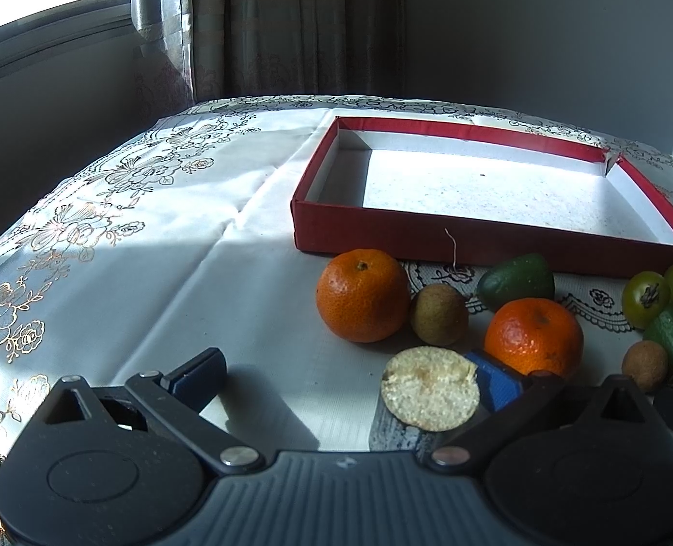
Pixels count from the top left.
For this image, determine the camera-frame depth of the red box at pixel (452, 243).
approx. 0.196 meters
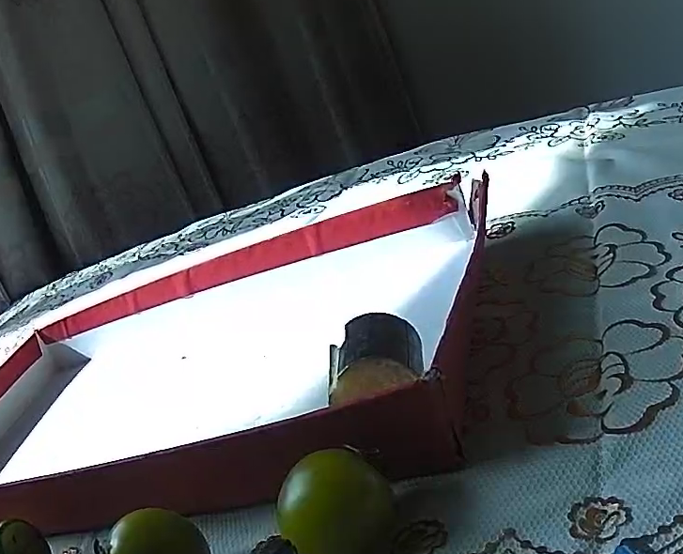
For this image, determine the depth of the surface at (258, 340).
approx. 0.373 meters
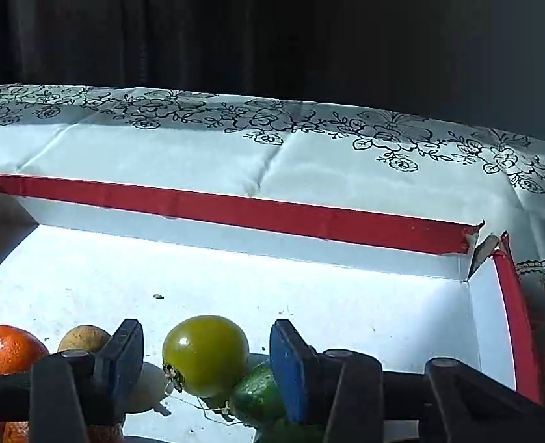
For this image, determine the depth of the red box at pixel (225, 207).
approx. 0.278 meters
